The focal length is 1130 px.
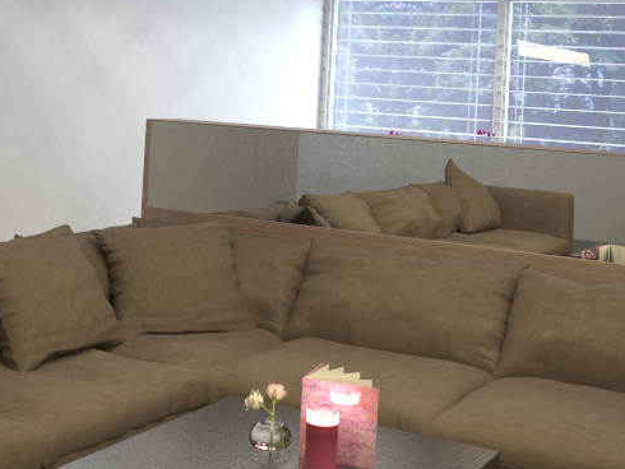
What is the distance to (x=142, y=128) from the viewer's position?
334 inches

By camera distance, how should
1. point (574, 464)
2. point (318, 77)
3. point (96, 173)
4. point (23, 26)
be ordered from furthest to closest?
point (318, 77) > point (96, 173) > point (23, 26) > point (574, 464)

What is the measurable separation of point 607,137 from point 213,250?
278 inches

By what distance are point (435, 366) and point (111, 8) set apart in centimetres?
541

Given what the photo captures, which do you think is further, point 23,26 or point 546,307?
point 23,26

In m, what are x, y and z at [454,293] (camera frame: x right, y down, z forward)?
(0.41, 0.17, 3.36)

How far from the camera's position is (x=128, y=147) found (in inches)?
329

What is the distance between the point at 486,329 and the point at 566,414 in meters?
0.46

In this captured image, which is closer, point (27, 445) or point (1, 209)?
point (27, 445)

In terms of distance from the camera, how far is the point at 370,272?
3482mm

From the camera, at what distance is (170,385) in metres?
3.01

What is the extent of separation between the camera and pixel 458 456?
2455 millimetres

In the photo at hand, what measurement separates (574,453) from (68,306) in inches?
53.2

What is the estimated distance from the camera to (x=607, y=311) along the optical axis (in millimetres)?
3144

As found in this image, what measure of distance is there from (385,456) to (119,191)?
616 cm

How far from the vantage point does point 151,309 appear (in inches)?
135

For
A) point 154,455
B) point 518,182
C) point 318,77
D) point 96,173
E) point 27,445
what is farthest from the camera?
point 318,77

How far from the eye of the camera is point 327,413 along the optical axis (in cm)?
230

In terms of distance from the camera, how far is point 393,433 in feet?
8.46

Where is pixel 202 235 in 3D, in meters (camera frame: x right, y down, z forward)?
(-0.35, 0.00, 3.61)

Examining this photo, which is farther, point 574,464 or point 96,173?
point 96,173

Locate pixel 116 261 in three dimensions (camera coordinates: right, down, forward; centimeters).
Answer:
(-60, 8, 348)

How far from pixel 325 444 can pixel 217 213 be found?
6.24ft
